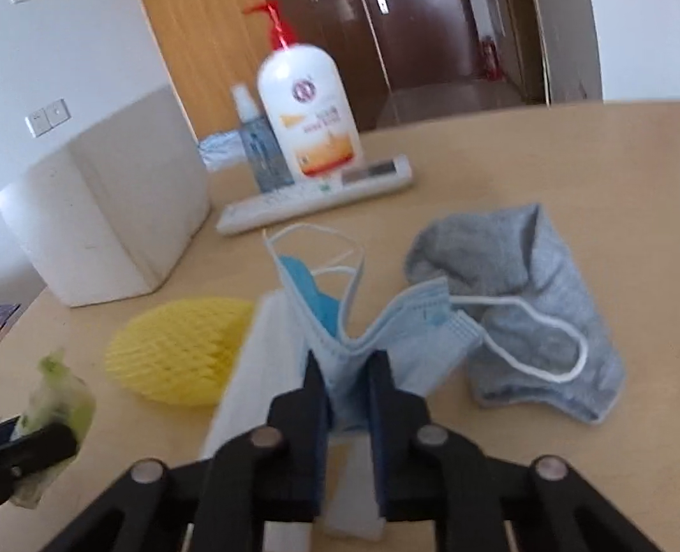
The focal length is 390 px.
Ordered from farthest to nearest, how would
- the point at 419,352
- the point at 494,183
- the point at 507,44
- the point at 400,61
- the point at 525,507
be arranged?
the point at 400,61
the point at 507,44
the point at 494,183
the point at 419,352
the point at 525,507

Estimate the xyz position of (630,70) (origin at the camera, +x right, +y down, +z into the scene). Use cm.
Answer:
(113.1, -78.8, 104.4)

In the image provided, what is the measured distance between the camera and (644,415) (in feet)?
0.40

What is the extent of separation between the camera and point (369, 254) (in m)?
0.28

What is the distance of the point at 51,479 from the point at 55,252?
26.0 cm

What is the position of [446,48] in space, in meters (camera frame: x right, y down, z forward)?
(1.067, -2.271, 3.334)

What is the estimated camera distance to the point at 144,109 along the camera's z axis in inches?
12.88

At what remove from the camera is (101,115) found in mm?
1206

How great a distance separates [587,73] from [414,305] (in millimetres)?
1725

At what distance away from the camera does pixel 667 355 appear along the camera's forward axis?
13.6 cm

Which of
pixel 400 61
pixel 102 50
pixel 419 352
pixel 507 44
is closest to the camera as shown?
pixel 419 352

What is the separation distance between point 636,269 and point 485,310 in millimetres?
110

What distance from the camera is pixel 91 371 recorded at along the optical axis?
0.27 m

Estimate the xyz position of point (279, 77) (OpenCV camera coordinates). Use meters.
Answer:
(-0.058, -0.185, 0.330)

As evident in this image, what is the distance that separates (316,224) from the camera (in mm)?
336

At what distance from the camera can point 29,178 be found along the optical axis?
0.858ft

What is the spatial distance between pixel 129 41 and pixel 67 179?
5.119ft

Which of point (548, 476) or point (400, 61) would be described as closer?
point (548, 476)

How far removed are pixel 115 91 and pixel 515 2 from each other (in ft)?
8.40

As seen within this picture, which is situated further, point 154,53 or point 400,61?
point 400,61

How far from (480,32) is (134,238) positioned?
4.00 metres

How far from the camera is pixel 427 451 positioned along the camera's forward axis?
73 mm

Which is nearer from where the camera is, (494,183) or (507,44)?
(494,183)
